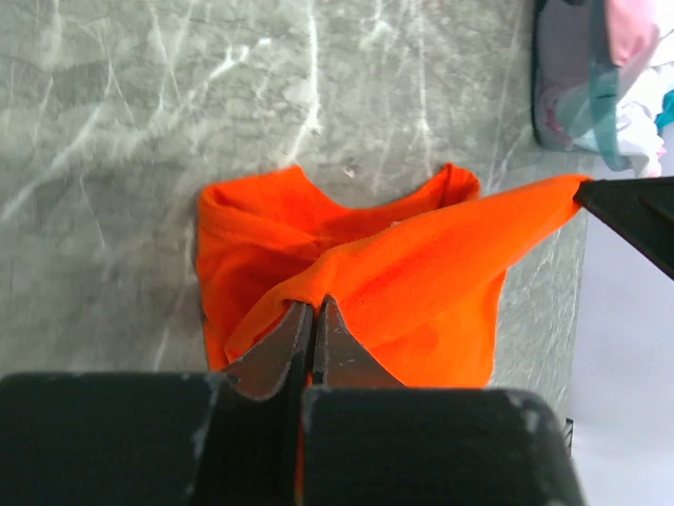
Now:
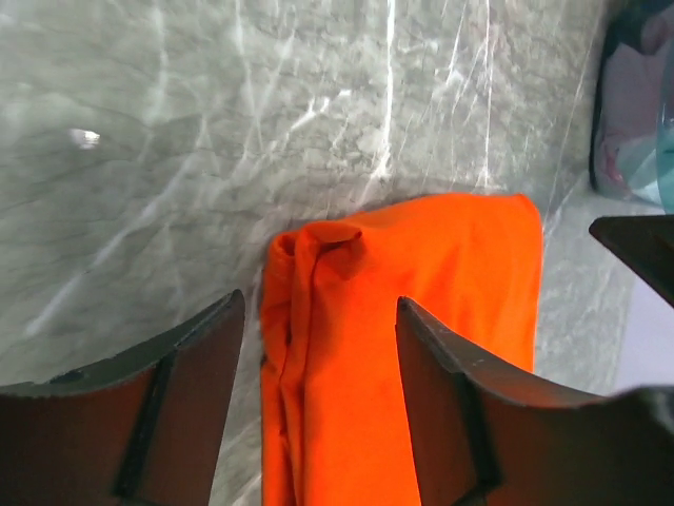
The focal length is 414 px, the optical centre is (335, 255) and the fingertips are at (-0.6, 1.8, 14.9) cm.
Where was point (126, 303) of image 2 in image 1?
[45, 257]
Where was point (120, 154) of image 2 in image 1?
[18, 101]
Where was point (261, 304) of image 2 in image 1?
[196, 258]
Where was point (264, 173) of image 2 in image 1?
[185, 123]
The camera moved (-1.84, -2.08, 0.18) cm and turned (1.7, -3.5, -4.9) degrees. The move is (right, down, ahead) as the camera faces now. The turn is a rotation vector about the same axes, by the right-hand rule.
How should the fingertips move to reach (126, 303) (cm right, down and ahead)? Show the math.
Same point in image 1: (45, 257)
Lens distortion: small
Corrected for the turn = (45, 257) rotated by (-1.7, 3.5, 4.9) degrees = (82, 246)
Shift in y = 246 - 303 = -57 px
Pixels from centre = 246 - 255 = -9 px
Depth = (focal length * move down - pixels from centre * move ahead) / shift = (414 * (-2.08) - (-9) * 0.18) / (-57) = (-861.12 - (-1.62)) / (-57) = -859.5 / (-57) = 15.1 cm
Right of the camera = (x - centre x) * depth / focal length = (126 - 335) * 15.1 / 414 = -7.6 cm
Down from the camera = (y - centre y) * depth / focal length = (303 - 255) * 15.1 / 414 = 1.8 cm
From the fingertips = (right, down, depth) - fingertips = (-7.6, 1.8, 15.1) - (-0.6, 1.8, 14.9) = (-7.0, 0.0, 0.2) cm
Between the fingers? no
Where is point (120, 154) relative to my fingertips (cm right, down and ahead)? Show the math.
Same point in image 1: (18, 101)
Lens distortion: small
Corrected for the turn = (18, 101) rotated by (-1.7, 3.5, 4.9) degrees = (72, 97)
Shift in y = 97 - 154 = -57 px
Pixels from centre = 97 - 255 = -158 px
Depth = (focal length * move down - pixels from centre * move ahead) / shift = (414 * (-2.08) - (-158) * 0.18) / (-57) = (-861.12 - (-28.44)) / (-57) = -832.68 / (-57) = 14.6 cm
Right of the camera = (x - centre x) * depth / focal length = (120 - 335) * 14.6 / 414 = -7.6 cm
Down from the camera = (y - centre y) * depth / focal length = (154 - 255) * 14.6 / 414 = -3.6 cm
From the fingertips = (right, down, depth) - fingertips = (-7.6, -3.6, 14.6) - (-0.6, 1.8, 14.9) = (-7.0, -5.4, -0.3) cm
Between the fingers? no
